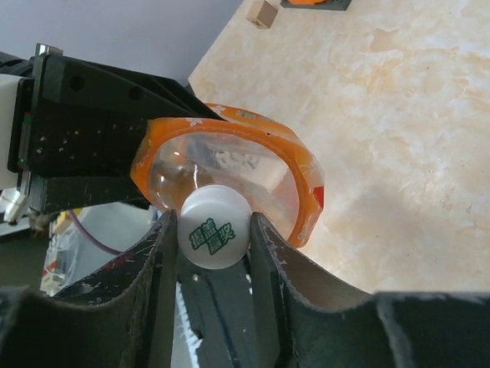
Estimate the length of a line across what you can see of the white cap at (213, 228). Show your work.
True span: about 3.2 cm
Edges: (210, 268), (217, 185)
Span in pixels = sqrt((217 - 210)^2 + (268 - 185)^2) = 83 px
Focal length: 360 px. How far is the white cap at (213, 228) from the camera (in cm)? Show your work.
Distance from the camera = focal length * true span / span in pixels = 360 * 3.2 / 83 = 13.9 cm
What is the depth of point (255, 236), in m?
0.123
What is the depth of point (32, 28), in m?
0.615
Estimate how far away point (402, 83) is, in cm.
35.3
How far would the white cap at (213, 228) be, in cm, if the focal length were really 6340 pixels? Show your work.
Distance from the camera = focal length * true span / span in pixels = 6340 * 3.2 / 83 = 244.4 cm
